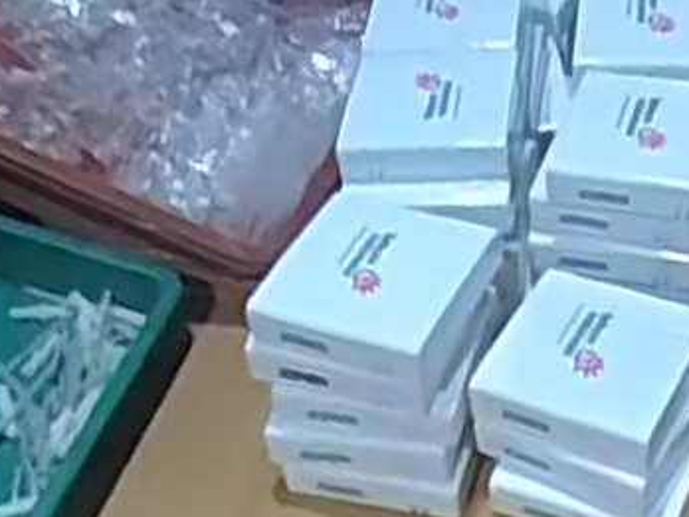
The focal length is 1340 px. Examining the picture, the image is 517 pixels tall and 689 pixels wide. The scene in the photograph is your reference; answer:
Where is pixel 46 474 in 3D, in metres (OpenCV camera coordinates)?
(-0.139, 0.101, 0.649)

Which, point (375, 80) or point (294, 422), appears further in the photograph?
point (375, 80)

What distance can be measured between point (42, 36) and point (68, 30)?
1.6 cm

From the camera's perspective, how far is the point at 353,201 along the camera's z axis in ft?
2.043

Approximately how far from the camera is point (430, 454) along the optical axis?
594mm

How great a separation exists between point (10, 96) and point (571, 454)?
0.396m

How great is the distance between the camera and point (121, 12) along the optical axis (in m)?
0.825

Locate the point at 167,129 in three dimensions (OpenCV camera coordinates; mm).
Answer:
(-101, -74, 775)

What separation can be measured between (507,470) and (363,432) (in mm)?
67

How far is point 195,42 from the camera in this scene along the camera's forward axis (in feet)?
2.670

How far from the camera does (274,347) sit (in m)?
0.592

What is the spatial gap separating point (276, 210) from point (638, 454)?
26.4cm

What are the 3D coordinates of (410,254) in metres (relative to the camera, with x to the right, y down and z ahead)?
(0.030, -0.002, 0.595)

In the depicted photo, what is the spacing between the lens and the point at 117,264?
716 millimetres

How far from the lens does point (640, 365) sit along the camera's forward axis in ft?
1.901

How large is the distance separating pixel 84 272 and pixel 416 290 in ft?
0.726

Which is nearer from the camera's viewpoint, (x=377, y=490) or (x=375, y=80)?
(x=377, y=490)

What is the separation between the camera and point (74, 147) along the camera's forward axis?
76.6cm

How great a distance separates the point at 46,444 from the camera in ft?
2.167

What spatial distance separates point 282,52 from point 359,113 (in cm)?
15.3
